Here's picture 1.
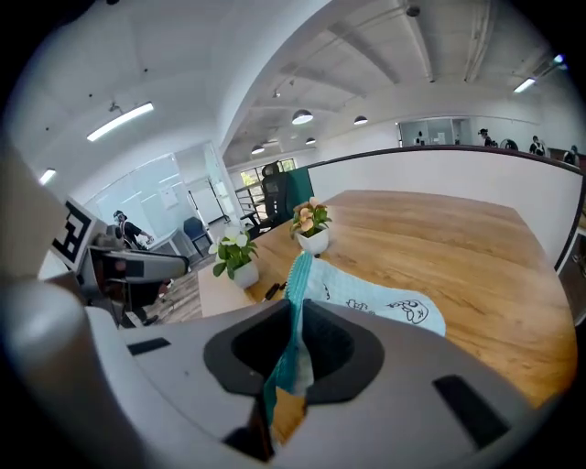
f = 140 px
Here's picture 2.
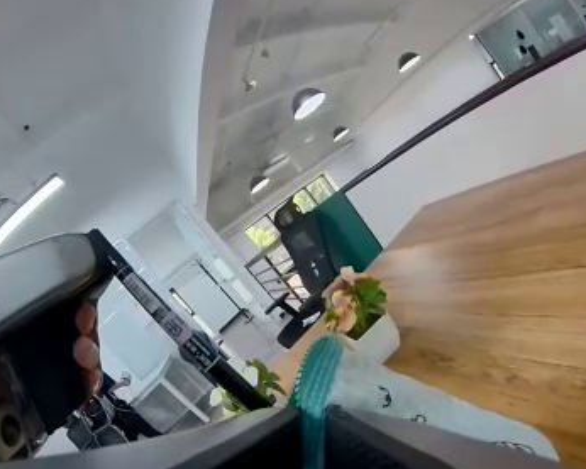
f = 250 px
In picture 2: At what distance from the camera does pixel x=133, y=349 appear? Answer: 287.3 centimeters
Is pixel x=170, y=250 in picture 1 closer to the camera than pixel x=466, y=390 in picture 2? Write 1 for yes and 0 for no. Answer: 0
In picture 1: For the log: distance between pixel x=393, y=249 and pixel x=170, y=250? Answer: 346.3 centimeters
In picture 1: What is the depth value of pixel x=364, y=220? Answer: 48.4 centimeters
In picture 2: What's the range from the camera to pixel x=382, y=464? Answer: 5.4 centimeters
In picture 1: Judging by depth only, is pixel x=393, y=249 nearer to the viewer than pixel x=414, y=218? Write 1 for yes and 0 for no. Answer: 1
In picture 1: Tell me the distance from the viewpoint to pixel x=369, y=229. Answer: 42.4 centimeters
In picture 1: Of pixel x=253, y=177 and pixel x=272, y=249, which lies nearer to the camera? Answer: pixel x=272, y=249
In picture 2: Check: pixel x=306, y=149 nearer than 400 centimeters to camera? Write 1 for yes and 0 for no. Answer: 0
